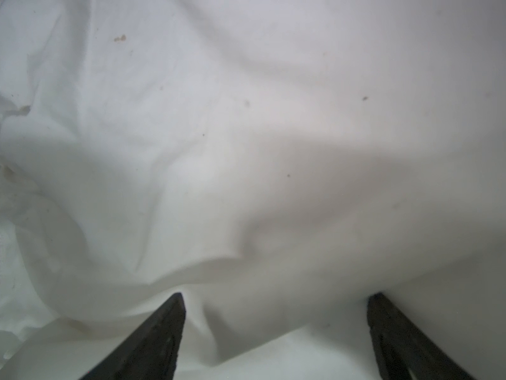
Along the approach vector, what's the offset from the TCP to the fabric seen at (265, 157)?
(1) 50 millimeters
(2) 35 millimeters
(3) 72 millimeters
(1) 50 millimeters
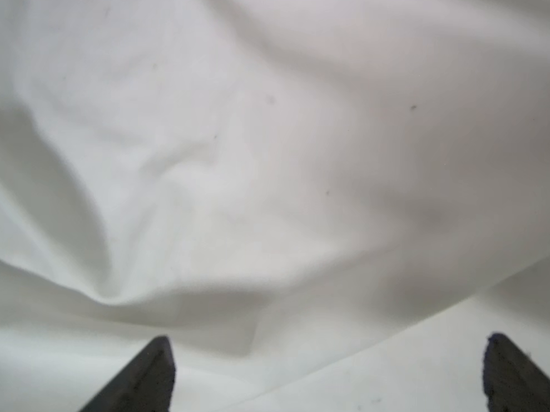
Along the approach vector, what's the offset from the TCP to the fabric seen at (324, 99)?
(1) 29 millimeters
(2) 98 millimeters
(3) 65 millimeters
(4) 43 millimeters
(2) 98 millimeters
